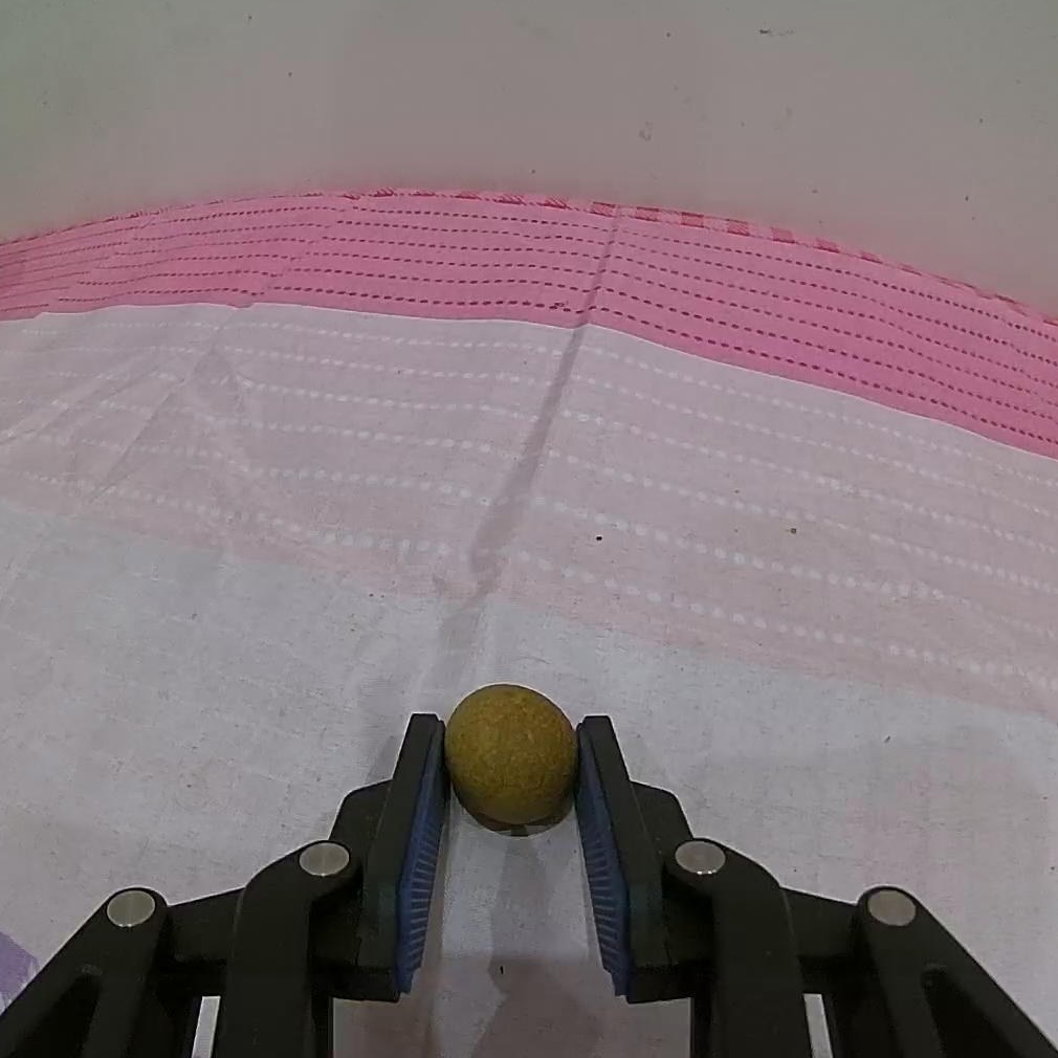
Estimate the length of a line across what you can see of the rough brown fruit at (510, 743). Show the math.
Actual size ≈ 2.5 cm
Opposite edges: (510, 684), (510, 824)
Size in pixels = 824 - 684 = 140 px
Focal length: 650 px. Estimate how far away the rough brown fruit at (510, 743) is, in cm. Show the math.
Depth = focal length * actual size / size in pixels = 650 * 2.5 / 140 = 11.6 cm
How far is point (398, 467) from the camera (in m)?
0.18
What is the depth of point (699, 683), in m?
0.14
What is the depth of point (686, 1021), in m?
0.09
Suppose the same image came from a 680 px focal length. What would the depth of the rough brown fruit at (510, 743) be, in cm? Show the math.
Depth = focal length * actual size / size in pixels = 680 * 2.5 / 140 = 12.1 cm
